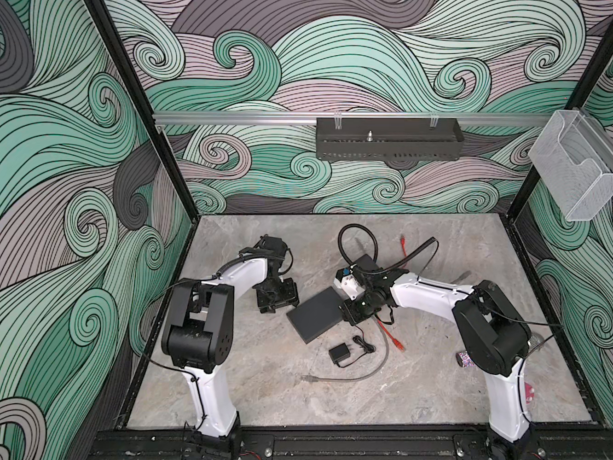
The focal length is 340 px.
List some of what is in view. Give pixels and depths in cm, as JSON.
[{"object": "black base rail", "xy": [262, 449], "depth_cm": 74.7}]
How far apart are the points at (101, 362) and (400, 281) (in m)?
0.728
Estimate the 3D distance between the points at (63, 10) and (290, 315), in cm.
85.4
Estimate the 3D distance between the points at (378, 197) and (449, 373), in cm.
65.3
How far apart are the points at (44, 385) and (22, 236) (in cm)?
28.9
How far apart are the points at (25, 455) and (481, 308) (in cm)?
85.3
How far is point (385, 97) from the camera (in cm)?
95.7
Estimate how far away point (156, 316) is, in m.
1.029
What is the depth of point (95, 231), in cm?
78.2
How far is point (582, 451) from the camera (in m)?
0.765
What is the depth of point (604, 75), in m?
0.870
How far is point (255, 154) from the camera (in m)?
1.086
